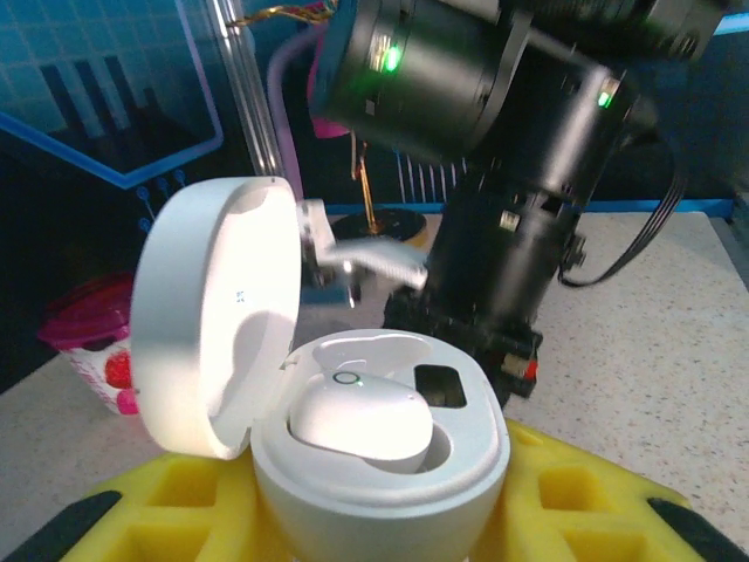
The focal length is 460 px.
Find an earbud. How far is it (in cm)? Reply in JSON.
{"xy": [372, 418], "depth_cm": 6.2}
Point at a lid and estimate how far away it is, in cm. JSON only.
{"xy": [214, 313], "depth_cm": 7.5}
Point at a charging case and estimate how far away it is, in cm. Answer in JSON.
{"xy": [219, 375], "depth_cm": 7.4}
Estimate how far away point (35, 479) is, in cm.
36.6
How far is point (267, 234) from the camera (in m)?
0.093
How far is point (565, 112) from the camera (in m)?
0.171
